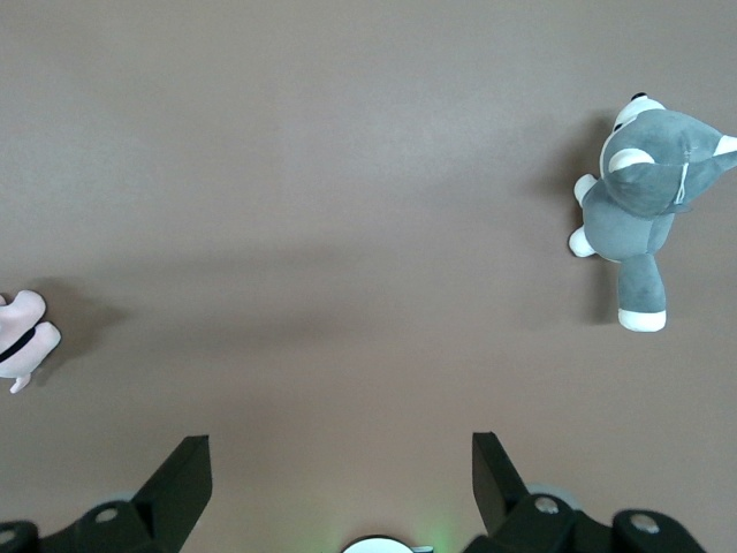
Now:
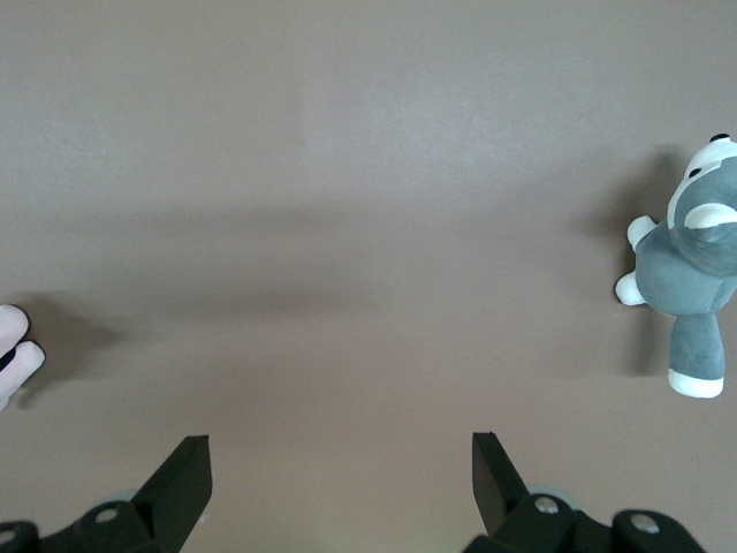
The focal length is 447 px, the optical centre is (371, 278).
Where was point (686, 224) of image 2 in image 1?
[609, 169]
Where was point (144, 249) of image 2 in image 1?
[145, 233]
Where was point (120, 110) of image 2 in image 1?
[118, 111]
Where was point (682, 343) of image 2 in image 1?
[626, 283]
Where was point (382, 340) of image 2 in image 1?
[361, 304]
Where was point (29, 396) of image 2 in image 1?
[47, 374]
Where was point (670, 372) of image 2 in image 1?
[620, 311]
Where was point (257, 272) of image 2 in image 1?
[245, 248]
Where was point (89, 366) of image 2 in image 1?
[100, 344]
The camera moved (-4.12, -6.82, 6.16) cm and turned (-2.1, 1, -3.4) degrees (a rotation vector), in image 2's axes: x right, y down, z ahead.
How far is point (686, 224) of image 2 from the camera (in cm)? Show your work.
Same point in image 1: (609, 169)
Lens distortion: small
With the camera's turn undone = (609, 169) rotated by (2.1, -1, 3.4) degrees = (608, 167)
Shift in x = 608 - 686 = -78 px
Pixels from centre = 608 - 371 = 237 px
Depth = (focal length × move right - pixels from centre × move ahead) / shift = (447 × (-4.12) - 237 × 6.16) / (-78) = (-1841.64 - 1459.92) / (-78) = -3301.56 / (-78) = 42.3 cm
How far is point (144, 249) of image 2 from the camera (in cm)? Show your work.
Same point in image 1: (145, 233)
Lens distortion: small
With the camera's turn undone = (145, 233) rotated by (2.1, -1, 3.4) degrees = (138, 202)
Shift in y = 202 - 249 = -47 px
Pixels from centre = 202 - 278 = -76 px
Depth = (focal length × move down - pixels from centre × move ahead) / shift = (447 × (-6.82) - (-76) × 6.16) / (-47) = (-3048.54 - (-468.16)) / (-47) = -2580.38 / (-47) = 54.9 cm
